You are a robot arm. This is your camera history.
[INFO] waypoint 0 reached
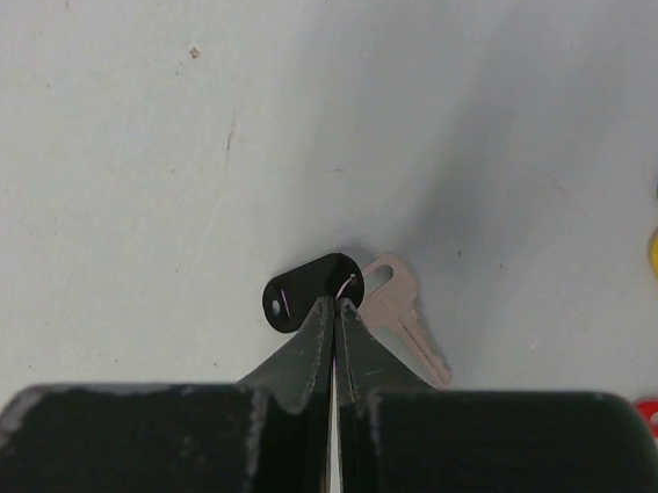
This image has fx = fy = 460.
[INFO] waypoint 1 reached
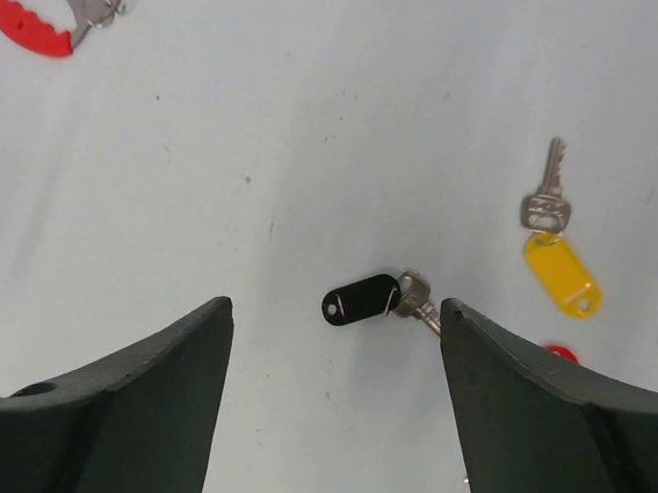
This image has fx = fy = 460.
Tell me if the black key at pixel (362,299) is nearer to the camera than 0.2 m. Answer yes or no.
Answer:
no
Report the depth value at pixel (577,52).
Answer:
about 0.247 m
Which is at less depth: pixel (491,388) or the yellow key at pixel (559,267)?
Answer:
pixel (491,388)
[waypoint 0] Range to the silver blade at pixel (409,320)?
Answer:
about 0.161 m
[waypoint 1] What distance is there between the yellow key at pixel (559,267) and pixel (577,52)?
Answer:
about 0.120 m
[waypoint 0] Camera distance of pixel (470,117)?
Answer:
about 0.150 m
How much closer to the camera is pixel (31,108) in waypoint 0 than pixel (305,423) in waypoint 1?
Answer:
0.060 m
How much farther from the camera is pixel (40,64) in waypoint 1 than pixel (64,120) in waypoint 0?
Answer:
0.170 m
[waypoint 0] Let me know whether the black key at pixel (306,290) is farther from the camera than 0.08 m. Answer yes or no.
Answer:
yes
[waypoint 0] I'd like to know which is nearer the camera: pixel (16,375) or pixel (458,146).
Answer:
pixel (458,146)
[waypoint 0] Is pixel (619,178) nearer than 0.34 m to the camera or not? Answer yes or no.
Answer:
yes
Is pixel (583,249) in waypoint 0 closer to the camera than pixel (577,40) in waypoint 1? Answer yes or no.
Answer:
yes
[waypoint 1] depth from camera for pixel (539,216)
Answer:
about 0.241 m
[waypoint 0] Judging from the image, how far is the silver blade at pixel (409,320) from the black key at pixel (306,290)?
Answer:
about 0.038 m
